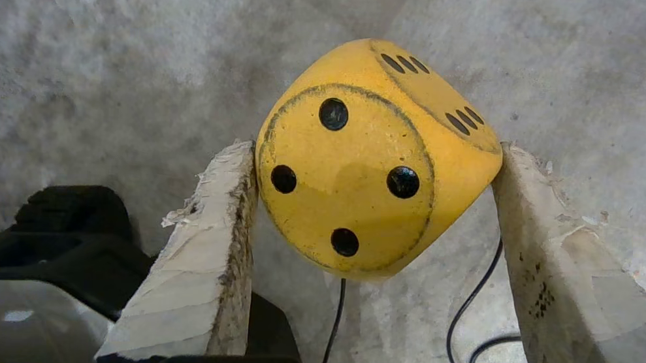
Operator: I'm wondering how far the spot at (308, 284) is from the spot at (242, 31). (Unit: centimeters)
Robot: 32.2 centimeters
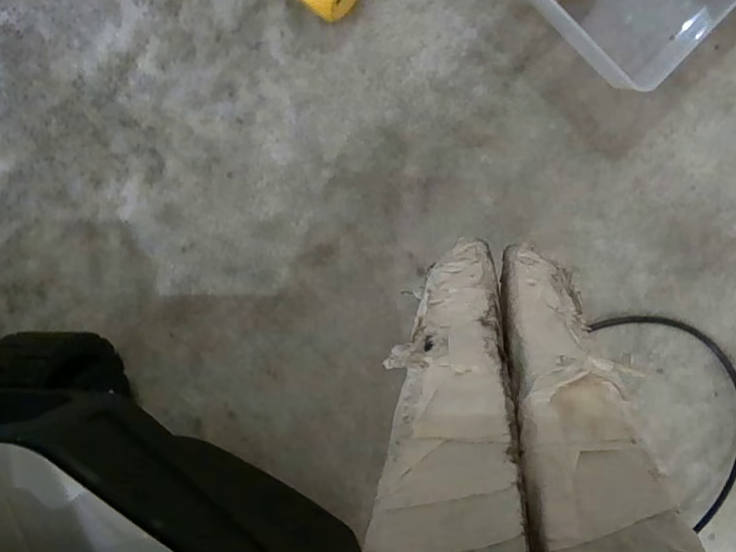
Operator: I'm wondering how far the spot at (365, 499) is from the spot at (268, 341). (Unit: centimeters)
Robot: 16.5 centimeters
